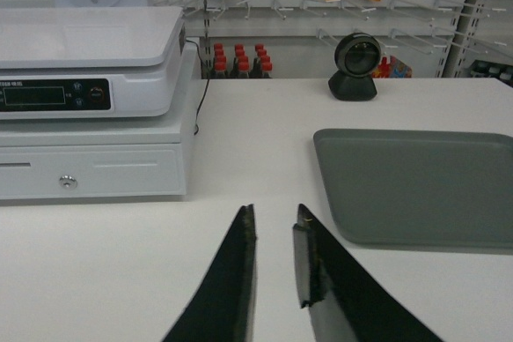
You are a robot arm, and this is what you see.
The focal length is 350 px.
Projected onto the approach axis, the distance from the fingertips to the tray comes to 30.6 cm.
